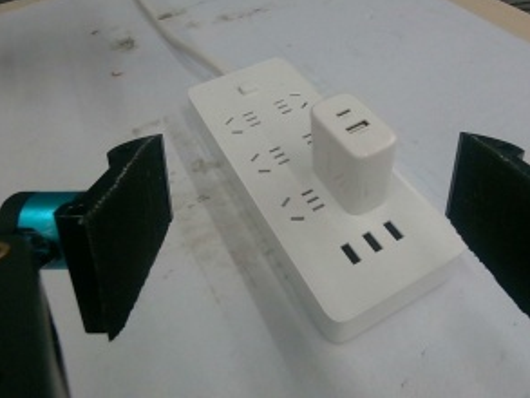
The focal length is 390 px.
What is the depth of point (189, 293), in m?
0.230
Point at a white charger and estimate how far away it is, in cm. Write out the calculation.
Pixel: (353, 140)
Endpoints: (353, 96), (353, 214)
Size in the image = 214 - 96 = 118 px
True size ~ 6.4 cm
Distance = focal length * true size / size in the image = 390 * 6.4 / 118 = 21.2 cm
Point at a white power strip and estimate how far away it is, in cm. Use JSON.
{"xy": [368, 259], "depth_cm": 20.4}
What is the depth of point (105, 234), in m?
0.078
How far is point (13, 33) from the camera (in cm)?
45.4
